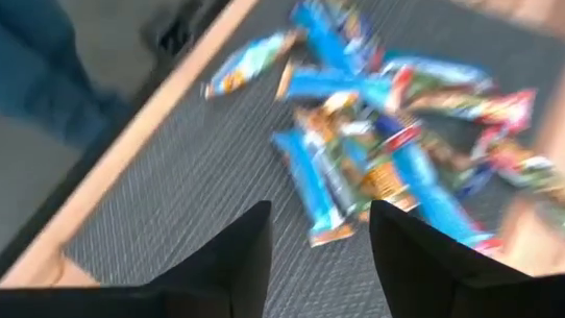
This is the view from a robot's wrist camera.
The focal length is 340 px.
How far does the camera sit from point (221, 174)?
35.7 centimetres.
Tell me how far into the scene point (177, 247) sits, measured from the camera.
33.7 centimetres.
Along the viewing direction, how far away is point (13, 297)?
3.5 centimetres.
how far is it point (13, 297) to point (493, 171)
37.9 centimetres.
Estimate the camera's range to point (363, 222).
32.8 centimetres.
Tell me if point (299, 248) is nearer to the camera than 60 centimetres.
Yes.
